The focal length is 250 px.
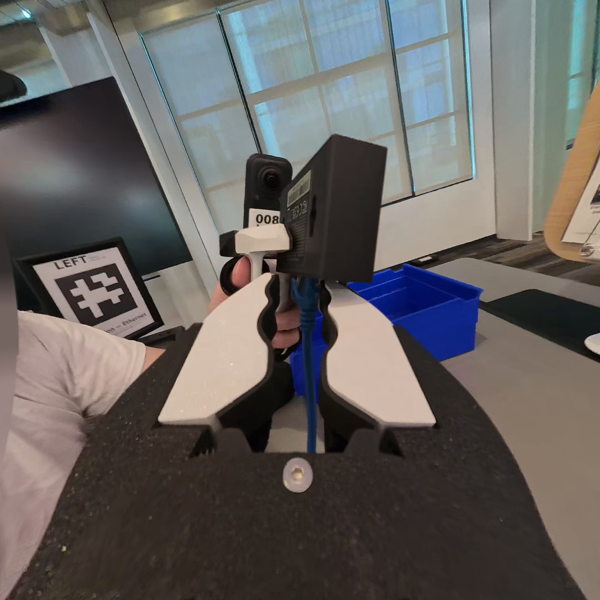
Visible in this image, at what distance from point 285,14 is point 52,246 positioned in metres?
2.787

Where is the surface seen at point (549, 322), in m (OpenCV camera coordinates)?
(0.394, 0.036, 0.398)

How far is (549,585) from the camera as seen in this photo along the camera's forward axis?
4.0cm

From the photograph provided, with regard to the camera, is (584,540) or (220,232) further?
(220,232)

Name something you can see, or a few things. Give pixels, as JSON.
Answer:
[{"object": "blue cord", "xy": [307, 324]}]

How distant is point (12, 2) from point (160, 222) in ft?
5.812

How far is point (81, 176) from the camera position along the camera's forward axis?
4.484 feet

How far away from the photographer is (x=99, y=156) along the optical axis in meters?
1.353

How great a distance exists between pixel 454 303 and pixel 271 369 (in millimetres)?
351

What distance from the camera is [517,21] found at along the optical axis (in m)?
2.203

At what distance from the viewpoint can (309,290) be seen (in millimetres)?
134

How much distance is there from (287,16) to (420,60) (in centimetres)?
135.9

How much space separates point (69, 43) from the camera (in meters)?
1.963

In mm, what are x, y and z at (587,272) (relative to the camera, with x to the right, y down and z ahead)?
(2085, -198, 1823)

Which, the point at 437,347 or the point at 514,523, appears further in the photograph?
the point at 437,347

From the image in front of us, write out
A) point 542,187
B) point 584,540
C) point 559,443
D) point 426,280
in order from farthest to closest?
point 542,187 > point 426,280 > point 559,443 > point 584,540

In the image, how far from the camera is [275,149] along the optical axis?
2.646m

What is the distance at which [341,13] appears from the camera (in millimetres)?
2352
